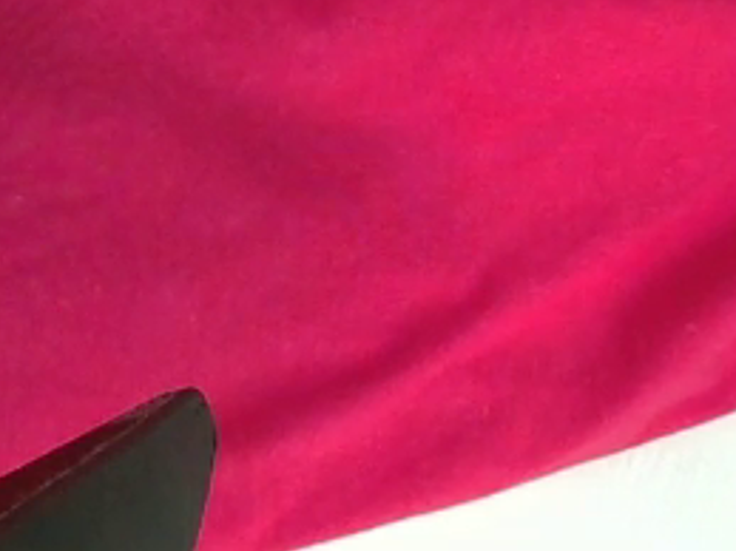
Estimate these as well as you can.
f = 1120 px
Let me know the depth of the spot at (38, 15). Answer in cm.
18.0
How far would I have to move to get from the spot at (38, 15) to the spot at (140, 342) in a straight line? Answer in cm.
5.8
The spot at (714, 106) is less than 10 centimetres from camera, true? Yes or no?
No.
distance from the spot at (714, 106) to the spot at (260, 237)? Answer in cm.
10.8
Report the depth value at the spot at (277, 129). Answer in cm.
20.3
what depth is the spot at (140, 342) at
Answer in cm.
20.5
